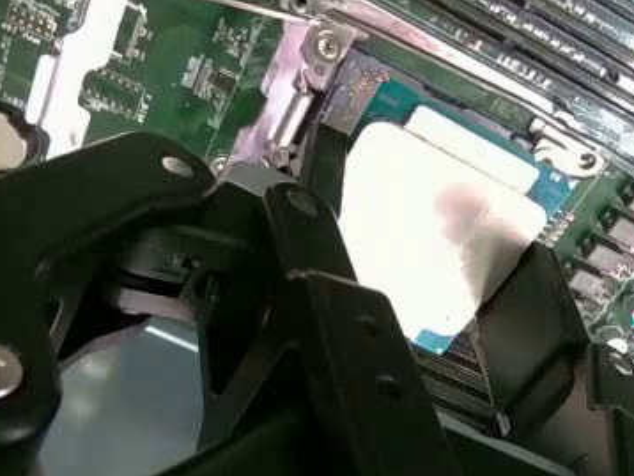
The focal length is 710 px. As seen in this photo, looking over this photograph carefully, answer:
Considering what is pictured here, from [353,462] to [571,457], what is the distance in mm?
46

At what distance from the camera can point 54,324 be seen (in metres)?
0.089

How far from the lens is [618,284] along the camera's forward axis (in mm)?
220

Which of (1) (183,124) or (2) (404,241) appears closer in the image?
(2) (404,241)

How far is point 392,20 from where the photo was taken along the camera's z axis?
191 millimetres

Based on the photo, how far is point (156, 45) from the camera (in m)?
0.206

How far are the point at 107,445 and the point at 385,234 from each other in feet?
0.367

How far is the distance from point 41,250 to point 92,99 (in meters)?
0.149

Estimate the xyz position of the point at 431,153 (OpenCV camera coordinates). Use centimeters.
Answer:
(2.2, -1.6, 13.6)

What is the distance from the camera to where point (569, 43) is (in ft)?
0.611

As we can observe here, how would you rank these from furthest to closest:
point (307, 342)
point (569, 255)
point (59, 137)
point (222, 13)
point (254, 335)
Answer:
point (569, 255) > point (222, 13) > point (59, 137) > point (254, 335) > point (307, 342)

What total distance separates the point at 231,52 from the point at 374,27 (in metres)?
0.042

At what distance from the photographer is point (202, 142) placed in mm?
219

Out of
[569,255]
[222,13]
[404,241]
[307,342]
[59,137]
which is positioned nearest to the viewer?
[307,342]

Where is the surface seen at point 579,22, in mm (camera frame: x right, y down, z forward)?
(70, -57, 184)

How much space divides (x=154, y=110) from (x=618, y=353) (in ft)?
0.497

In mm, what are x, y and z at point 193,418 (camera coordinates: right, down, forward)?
(-39, 57, 225)

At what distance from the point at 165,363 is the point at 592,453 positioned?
0.562 feet

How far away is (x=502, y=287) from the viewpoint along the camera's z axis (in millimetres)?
152

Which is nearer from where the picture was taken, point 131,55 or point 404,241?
point 404,241

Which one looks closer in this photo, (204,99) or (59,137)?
(59,137)

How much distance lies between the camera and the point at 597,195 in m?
0.208

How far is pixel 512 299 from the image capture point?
0.477 ft
